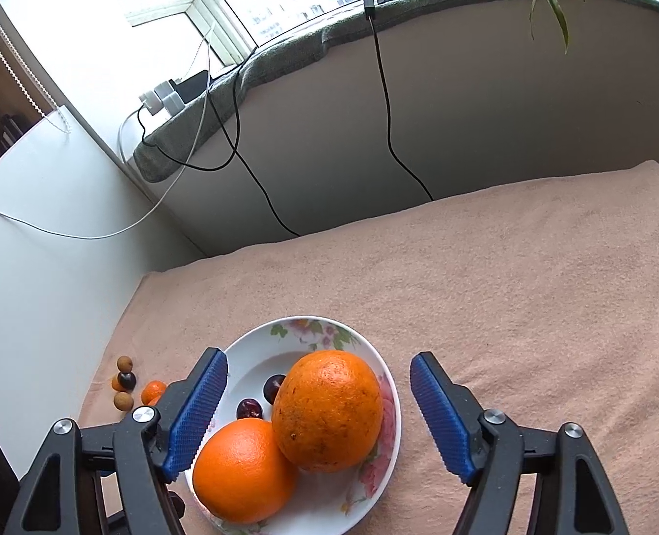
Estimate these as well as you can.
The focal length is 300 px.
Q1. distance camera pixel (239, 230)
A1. 22.3 in

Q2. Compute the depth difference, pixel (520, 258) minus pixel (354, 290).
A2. -2.4 in

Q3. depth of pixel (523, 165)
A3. 13.7 in

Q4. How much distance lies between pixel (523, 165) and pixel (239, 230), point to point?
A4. 19.9 in

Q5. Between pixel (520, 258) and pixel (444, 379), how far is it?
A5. 6.6 in

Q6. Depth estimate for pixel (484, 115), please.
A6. 12.3 in

